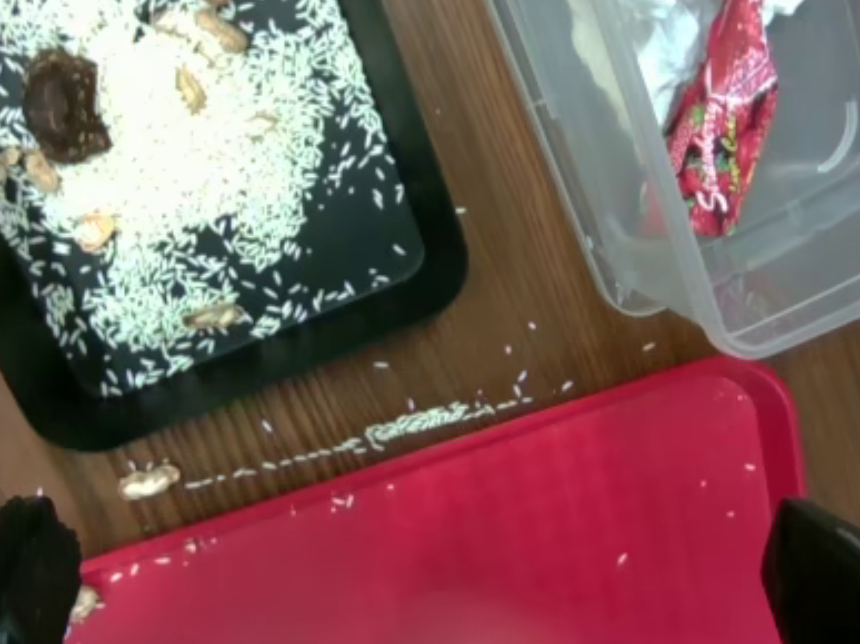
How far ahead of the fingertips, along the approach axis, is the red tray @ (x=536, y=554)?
around 20.5 cm
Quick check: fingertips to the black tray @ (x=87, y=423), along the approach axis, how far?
around 18.0 cm
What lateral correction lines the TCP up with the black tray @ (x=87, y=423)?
left 14.3 cm
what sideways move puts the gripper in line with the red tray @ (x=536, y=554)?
right 6.1 cm
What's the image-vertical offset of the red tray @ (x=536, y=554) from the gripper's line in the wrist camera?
down 22.2 cm
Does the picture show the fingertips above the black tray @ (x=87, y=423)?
no
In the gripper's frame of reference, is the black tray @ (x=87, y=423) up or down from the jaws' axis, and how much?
down 11.9 cm
